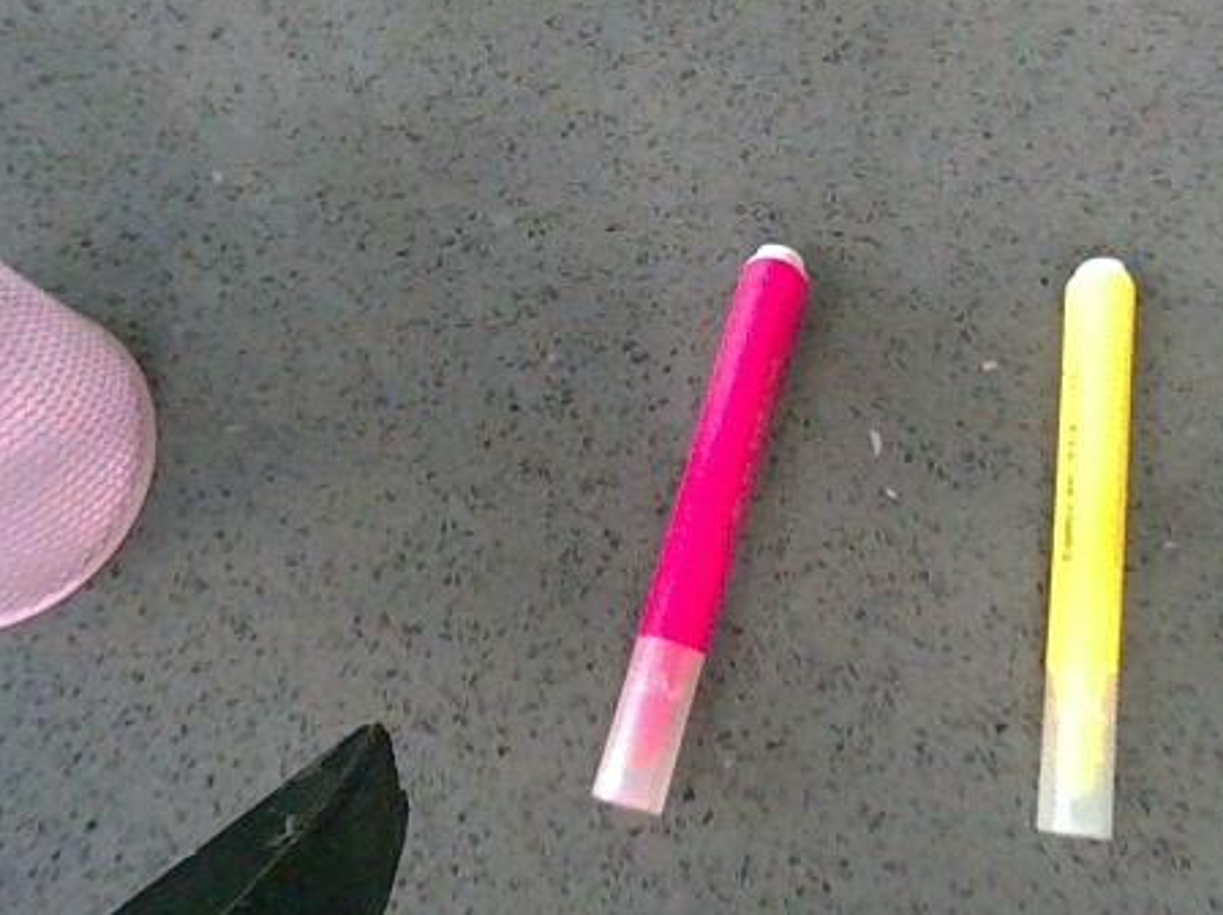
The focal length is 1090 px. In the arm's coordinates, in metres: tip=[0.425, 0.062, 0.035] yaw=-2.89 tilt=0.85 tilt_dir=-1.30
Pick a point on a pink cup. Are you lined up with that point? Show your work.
Pink cup: pixel (6, 409)
Going straight down, the gripper lands at: (781, 831)
Gap right in the picture ≈ -0.145 m
Gap up in the picture ≈ 0.071 m
Picture right, in the arm's axes = (cos(yaw), sin(yaw)) = (cos(-2.89), sin(-2.89)) = (-0.969, -0.249)
Picture up, in the arm's axes = (-sin(yaw), cos(yaw)) = (0.249, -0.969)
Move = gap right * picture right + gap up * picture up = -0.145 * (-0.969, -0.249) + 0.071 * (0.249, -0.969) = (0.158, -0.033) m
Target = tip + move = (0.425, 0.062) + (0.158, -0.033) = (0.583, 0.029) m
Distance to move = sqrt(0.158^2 + (-0.033)^2) = 0.161 m
Lined up (within 0.02 m)? 0.161 >= 0.02, so no
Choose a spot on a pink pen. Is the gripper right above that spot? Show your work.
Pink pen: pixel (769, 303)
Going straight down, the gripper lands at: (781, 831)
Gap right in the picture ≈ -0.003 m
Gap up in the picture ≈ 0.116 m
Picture right, in the arm's axes = (cos(yaw), sin(yaw)) = (cos(-2.89), sin(-2.89)) = (-0.969, -0.249)
Picture up, in the arm's axes = (-sin(yaw), cos(yaw)) = (0.249, -0.969)
Move = gap right * picture right + gap up * picture up = -0.003 * (-0.969, -0.249) + 0.116 * (0.249, -0.969) = (0.032, -0.112) m
Target = tip + move = (0.425, 0.062) + (0.032, -0.112) = (0.457, -0.050) m
Distance to move = sqrt(0.032^2 + (-0.112)^2) = 0.116 m
Lined up (within 0.02 m)? 0.116 >= 0.02, so no
